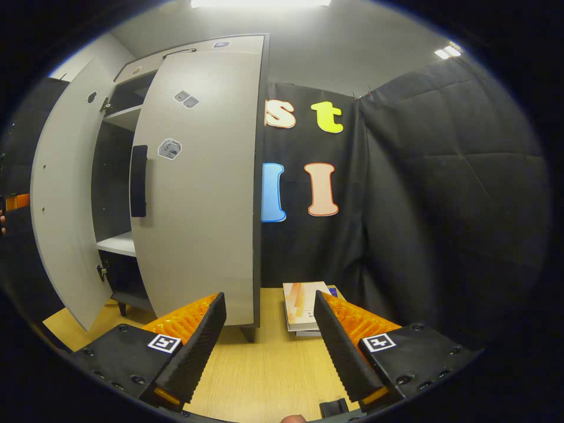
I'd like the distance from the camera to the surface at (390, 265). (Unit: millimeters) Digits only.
768

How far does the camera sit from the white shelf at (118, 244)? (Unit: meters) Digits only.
0.384

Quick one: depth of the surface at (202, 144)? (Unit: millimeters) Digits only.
310

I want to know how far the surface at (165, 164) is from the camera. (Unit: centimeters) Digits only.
29.6

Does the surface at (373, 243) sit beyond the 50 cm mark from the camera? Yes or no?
yes

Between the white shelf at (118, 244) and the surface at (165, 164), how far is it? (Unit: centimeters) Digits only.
34.1

